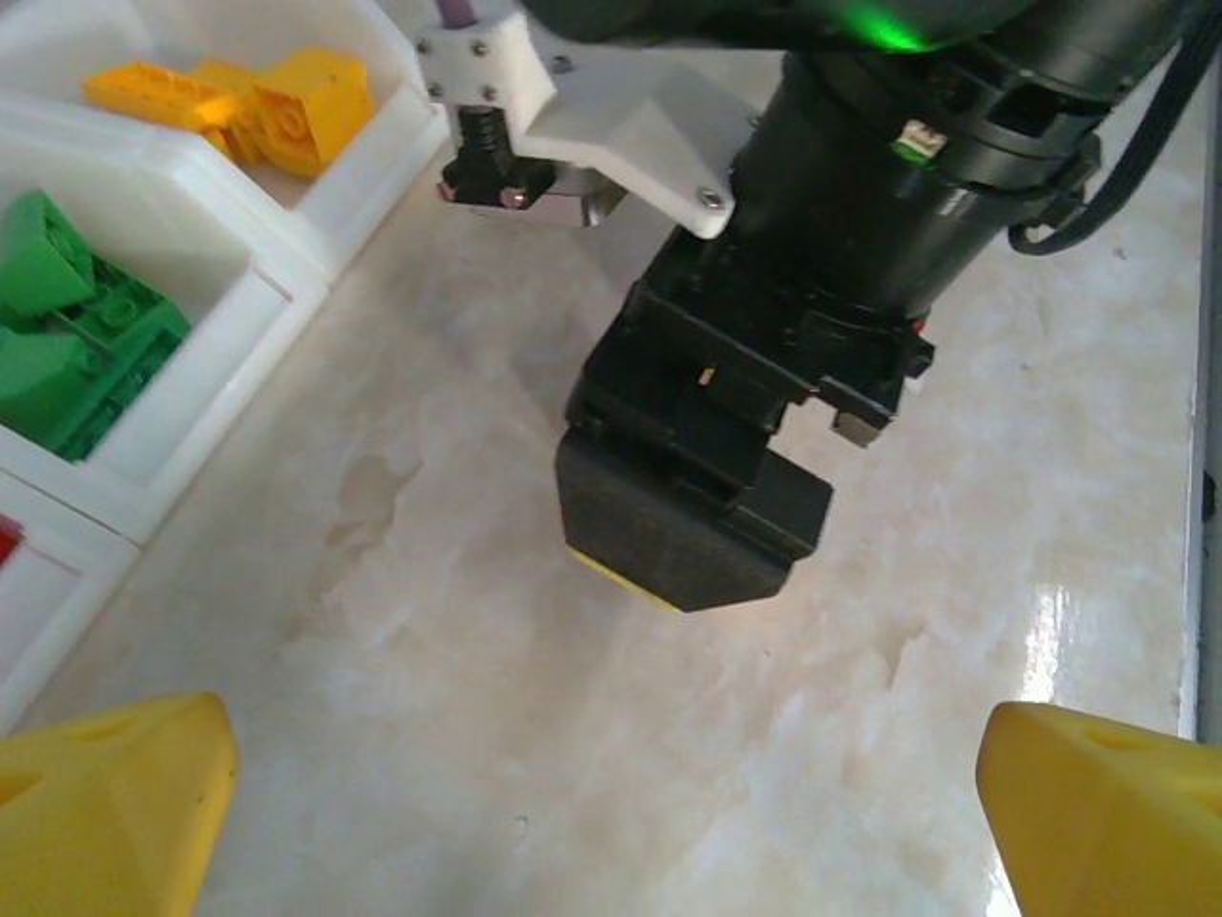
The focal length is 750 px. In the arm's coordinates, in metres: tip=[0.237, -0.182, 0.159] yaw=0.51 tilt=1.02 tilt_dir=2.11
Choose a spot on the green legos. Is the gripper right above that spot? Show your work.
Green legos: pixel (67, 316)
Going straight down, the gripper lands at: (630, 854)
Gap right in the picture ~ -0.230 m
Gap up in the picture ~ 0.196 m
Picture right, in the arm's axes = (cos(yaw), sin(yaw)) = (cos(0.51), sin(0.51)) = (0.873, 0.488)
Picture up, in the arm's axes = (-sin(yaw), cos(yaw)) = (-0.488, 0.873)
Move = gap right * picture right + gap up * picture up = -0.230 * (0.873, 0.488) + 0.196 * (-0.488, 0.873) = (-0.296, 0.059) m
New position = tip + move = (0.237, -0.182) + (-0.296, 0.059) = (-0.059, -0.123) m
Distance to move = sqrt((-0.296)**2 + 0.059**2) = 0.302 m
Lined up (within 0.02 m)? 0.302 >= 0.02, so no
